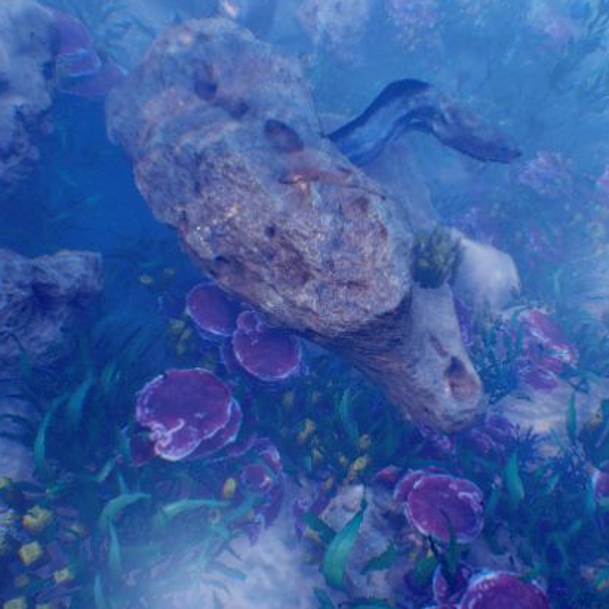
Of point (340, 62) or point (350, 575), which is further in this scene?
point (340, 62)

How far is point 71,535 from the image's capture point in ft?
13.8

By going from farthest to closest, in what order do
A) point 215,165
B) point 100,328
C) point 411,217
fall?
point 411,217
point 215,165
point 100,328

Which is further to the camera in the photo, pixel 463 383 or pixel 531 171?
pixel 531 171

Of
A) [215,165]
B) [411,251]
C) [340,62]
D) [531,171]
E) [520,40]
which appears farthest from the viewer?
[520,40]

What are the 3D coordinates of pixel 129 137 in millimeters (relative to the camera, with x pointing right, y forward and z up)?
(-2411, 7071, 2313)

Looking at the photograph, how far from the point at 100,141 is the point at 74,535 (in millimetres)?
6198

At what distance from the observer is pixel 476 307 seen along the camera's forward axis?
8150 millimetres

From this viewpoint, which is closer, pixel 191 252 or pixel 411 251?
pixel 411 251

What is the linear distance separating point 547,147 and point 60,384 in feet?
35.0

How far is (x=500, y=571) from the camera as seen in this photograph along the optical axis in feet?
12.9

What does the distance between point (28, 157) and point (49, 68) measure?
1.14 meters

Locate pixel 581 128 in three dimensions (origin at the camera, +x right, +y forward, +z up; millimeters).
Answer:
(6969, 11672, 4378)

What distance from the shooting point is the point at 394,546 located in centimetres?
447

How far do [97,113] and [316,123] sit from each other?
4033 mm

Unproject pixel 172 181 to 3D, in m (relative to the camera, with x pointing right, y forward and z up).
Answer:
(-1.62, 6.24, 1.51)

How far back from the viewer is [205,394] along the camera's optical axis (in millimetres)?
4978

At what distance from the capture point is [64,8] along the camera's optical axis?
9.47 m

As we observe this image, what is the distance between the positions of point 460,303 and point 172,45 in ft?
18.9

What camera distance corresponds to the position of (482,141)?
7063 millimetres

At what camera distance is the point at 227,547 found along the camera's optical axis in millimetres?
4762

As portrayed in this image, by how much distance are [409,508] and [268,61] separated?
6.07 metres

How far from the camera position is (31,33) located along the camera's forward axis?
613cm
